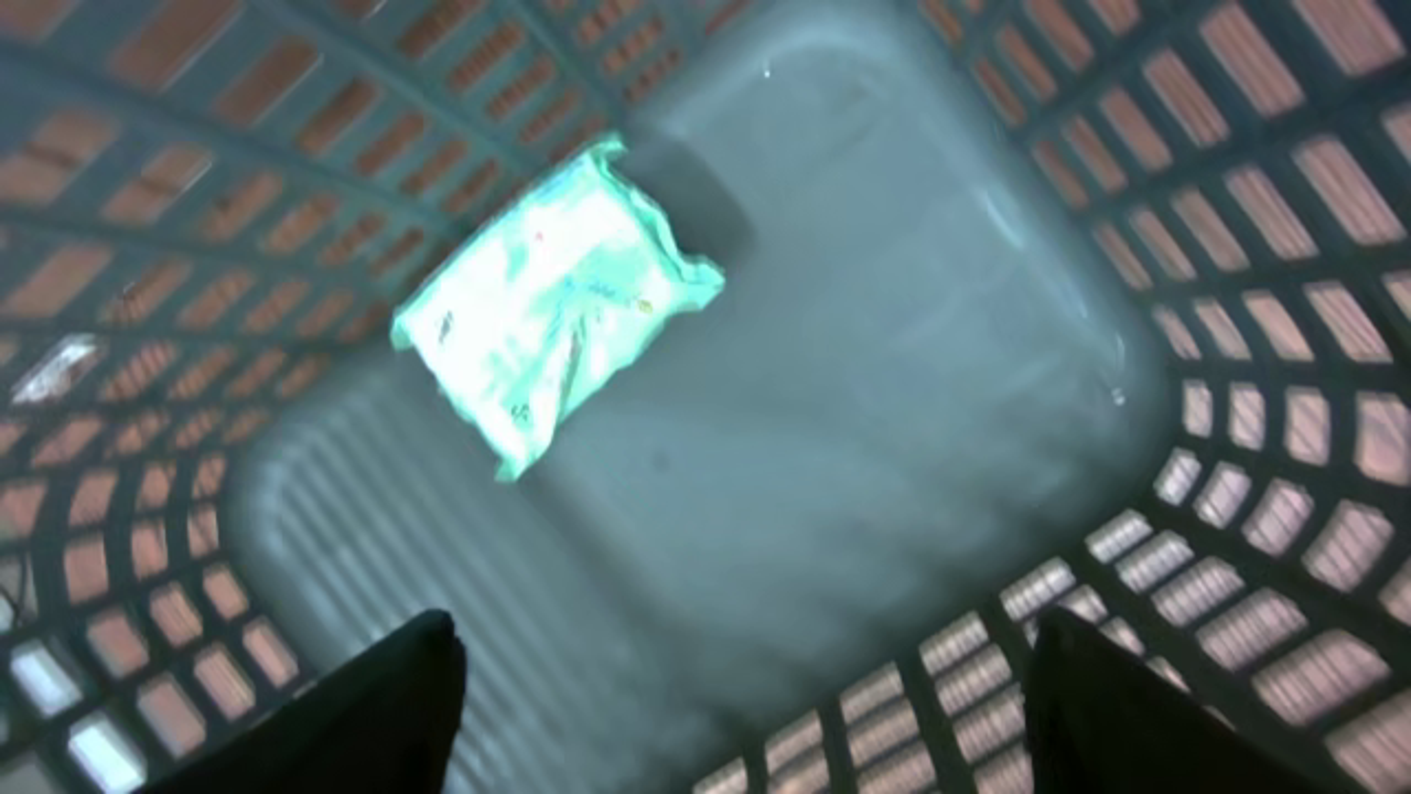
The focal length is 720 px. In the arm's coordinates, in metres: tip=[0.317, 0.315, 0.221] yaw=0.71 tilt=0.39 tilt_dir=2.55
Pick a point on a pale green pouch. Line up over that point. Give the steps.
Pale green pouch: at (545, 305)
Going straight down, the gripper lands at: (759, 445)
Error right in the picture ≈ -0.078 m
Error up in the picture ≈ 0.054 m
Picture right, in the arm's axes = (cos(yaw), sin(yaw)) = (cos(0.71), sin(0.71)) = (0.758, 0.652)
Picture up, in the arm's axes = (-sin(yaw), cos(yaw)) = (-0.652, 0.758)
Move = error right · picture right + error up · picture up = -0.078 · (0.758, 0.652) + 0.054 · (-0.652, 0.758) = (-0.094, -0.010) m
Goal = tip + move = (0.317, 0.315) + (-0.094, -0.010) = (0.223, 0.305) m
Length of the move = √((-0.094)² + (-0.010)²) = 0.095 m
Lined up already (within 0.02 m)? 0.095 ≥ 0.02, so no
